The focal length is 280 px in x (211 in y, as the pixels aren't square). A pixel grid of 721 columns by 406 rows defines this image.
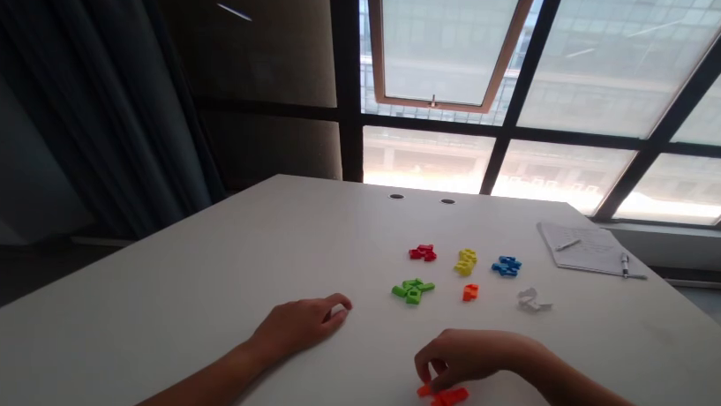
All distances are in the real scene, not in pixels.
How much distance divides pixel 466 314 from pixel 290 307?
0.964 feet

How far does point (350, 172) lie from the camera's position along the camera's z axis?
1.769 m

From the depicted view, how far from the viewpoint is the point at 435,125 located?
1.603m

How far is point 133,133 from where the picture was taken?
64.11 inches

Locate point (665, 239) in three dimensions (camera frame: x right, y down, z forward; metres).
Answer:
(1.700, 0.240, 1.218)

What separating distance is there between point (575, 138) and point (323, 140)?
1406 mm

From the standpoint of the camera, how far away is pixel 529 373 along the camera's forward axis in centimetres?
20.9

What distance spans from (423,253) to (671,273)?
6.572 ft

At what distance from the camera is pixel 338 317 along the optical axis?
1.383 feet

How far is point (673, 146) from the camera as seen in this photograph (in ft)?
4.186

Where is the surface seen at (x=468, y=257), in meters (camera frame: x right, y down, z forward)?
(0.254, 0.166, 0.602)

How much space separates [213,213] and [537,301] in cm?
80.8

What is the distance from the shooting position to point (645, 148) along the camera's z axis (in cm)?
138.2

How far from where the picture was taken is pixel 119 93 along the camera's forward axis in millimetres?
1517

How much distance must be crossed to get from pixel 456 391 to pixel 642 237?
174.4cm

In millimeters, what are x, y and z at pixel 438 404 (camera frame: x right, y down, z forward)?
(89, 323, 269)

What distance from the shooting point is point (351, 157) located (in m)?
1.729
